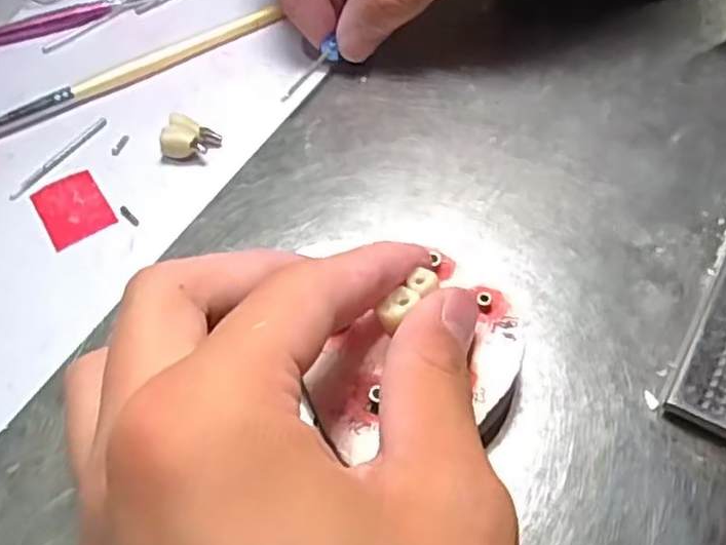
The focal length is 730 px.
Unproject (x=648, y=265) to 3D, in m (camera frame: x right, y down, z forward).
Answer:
(0.084, -0.002, 0.218)

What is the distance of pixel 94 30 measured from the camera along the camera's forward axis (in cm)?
29.2

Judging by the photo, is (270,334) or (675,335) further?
(675,335)

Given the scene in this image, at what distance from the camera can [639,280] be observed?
21.5 cm

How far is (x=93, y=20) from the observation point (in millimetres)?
294

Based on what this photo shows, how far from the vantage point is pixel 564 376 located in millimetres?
196

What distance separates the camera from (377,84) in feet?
0.876

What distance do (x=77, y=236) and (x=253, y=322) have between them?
4.93 inches

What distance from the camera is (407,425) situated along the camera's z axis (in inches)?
5.56

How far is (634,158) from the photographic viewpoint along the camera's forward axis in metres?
0.243

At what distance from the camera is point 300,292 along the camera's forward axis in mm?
146

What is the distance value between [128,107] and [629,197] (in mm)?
175

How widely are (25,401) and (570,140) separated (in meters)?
0.188

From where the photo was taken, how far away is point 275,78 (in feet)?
0.902

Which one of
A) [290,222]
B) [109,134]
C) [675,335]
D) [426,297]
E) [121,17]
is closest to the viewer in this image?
[426,297]

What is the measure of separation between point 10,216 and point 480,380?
0.163 metres

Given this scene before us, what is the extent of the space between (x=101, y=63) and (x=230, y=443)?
8.76 inches

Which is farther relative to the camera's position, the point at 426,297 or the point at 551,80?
the point at 551,80

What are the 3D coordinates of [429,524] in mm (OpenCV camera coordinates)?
(11, 41, 119)

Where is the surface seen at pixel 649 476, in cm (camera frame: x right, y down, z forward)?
(7.1, 5.0, 18.3)

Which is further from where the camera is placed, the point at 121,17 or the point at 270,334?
the point at 121,17

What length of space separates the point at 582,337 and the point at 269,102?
0.456 ft

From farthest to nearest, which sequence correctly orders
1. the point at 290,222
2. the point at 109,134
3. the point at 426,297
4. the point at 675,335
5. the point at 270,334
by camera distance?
the point at 109,134 → the point at 290,222 → the point at 675,335 → the point at 426,297 → the point at 270,334
